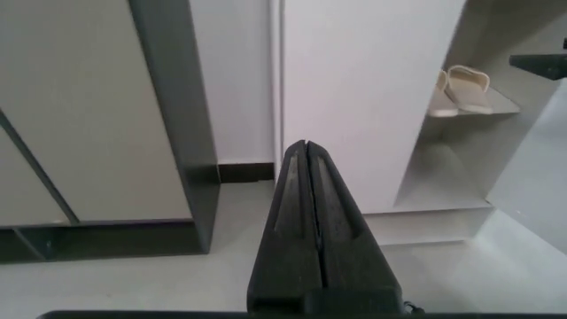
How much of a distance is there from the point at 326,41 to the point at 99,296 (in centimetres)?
62.0

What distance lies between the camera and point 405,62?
388mm

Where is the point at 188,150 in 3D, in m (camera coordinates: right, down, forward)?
(-0.167, -0.023, 0.509)

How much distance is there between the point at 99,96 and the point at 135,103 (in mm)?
45

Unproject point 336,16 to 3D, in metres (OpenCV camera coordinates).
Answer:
(0.063, -0.176, 0.346)

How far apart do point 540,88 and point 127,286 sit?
828 mm

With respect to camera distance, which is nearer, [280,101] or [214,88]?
[280,101]

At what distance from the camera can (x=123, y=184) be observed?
48.3cm

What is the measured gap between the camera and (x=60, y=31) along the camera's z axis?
1.086 feet

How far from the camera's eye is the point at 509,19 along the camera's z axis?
528 millimetres

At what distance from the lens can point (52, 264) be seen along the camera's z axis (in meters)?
0.610

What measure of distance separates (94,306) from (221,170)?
1.296 feet

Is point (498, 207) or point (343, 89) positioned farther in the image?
point (498, 207)

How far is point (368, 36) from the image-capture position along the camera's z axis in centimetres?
36.3

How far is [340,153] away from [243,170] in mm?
373

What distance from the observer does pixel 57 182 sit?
0.470 meters

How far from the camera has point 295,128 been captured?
1.433 feet

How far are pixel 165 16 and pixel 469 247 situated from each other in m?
0.747

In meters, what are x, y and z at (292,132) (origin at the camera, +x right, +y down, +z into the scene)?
(0.014, -0.047, 0.441)

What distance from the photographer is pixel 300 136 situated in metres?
0.446

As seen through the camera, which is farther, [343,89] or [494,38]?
[494,38]
